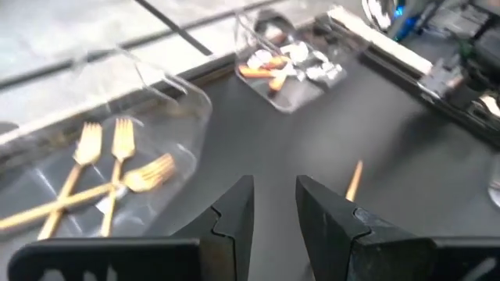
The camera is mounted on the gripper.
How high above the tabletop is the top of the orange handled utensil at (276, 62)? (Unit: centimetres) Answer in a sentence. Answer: Its top is 1.6 centimeters up.
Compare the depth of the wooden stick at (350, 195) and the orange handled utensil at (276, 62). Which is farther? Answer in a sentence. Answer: The orange handled utensil sits farther back.
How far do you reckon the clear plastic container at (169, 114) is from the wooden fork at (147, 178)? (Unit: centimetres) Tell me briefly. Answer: Close to 11.8 centimeters.
